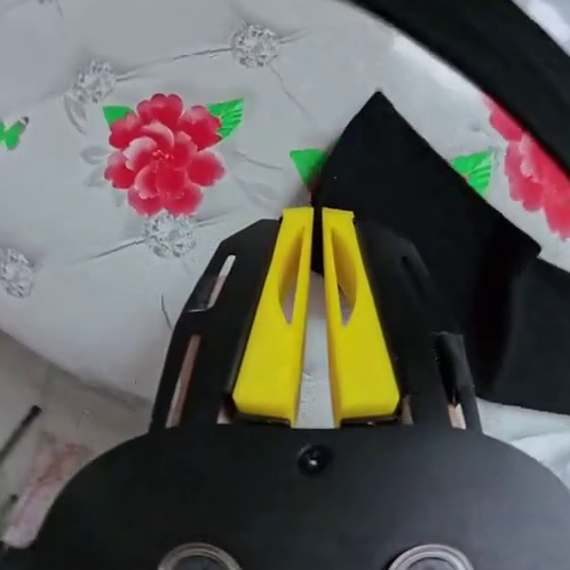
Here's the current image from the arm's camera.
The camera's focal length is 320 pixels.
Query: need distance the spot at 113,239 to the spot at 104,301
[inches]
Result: 1.5 in
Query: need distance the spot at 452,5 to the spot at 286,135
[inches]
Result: 7.3 in
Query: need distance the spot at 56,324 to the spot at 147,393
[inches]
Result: 2.9 in
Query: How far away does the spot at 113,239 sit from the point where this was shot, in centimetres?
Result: 18.3 cm
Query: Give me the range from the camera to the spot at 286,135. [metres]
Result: 0.184 m
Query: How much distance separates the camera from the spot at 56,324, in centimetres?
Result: 18.9 cm
